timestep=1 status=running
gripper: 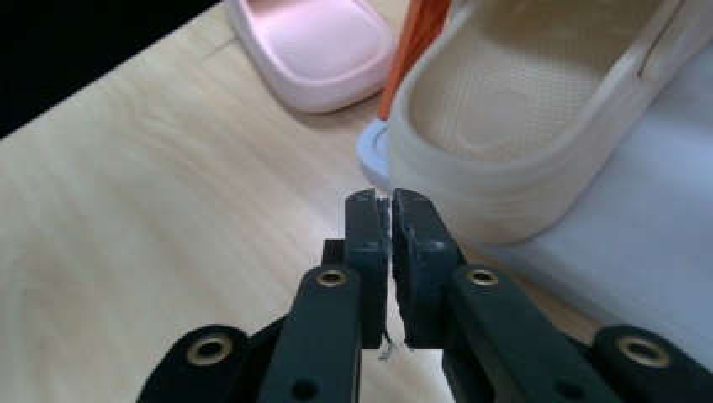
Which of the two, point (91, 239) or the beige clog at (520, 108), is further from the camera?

My answer is point (91, 239).

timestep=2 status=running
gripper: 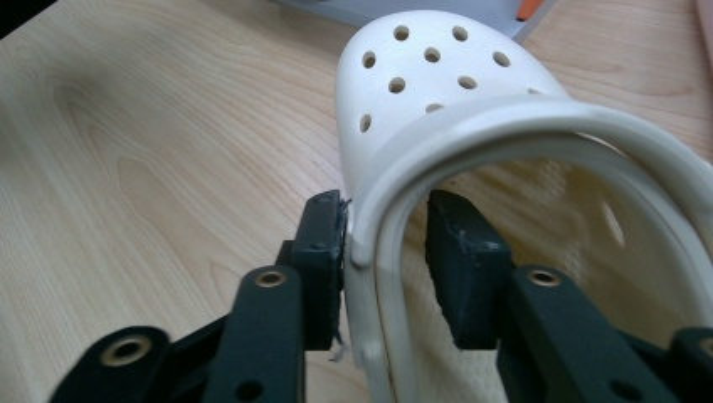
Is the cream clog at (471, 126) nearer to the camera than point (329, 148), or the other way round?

The cream clog at (471, 126) sits closer.

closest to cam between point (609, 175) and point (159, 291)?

That's point (609, 175).

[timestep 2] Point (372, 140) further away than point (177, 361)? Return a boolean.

True

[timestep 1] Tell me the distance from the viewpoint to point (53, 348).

About 7.3 inches from the camera.

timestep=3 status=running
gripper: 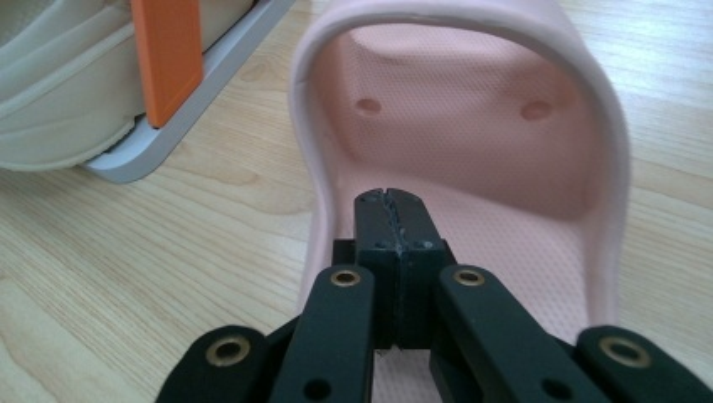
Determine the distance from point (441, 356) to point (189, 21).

Roughly 7.3 inches in a straight line.

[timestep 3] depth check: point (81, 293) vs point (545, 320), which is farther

Point (81, 293) is more distant.

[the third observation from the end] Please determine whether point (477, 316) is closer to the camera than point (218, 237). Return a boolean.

True

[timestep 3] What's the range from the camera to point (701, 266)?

Roughly 4.7 inches.

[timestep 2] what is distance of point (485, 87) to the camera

Looks like 4.5 inches.

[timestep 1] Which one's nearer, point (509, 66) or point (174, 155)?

Point (509, 66), it seems.

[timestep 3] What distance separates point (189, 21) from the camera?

Maybe 6.9 inches.

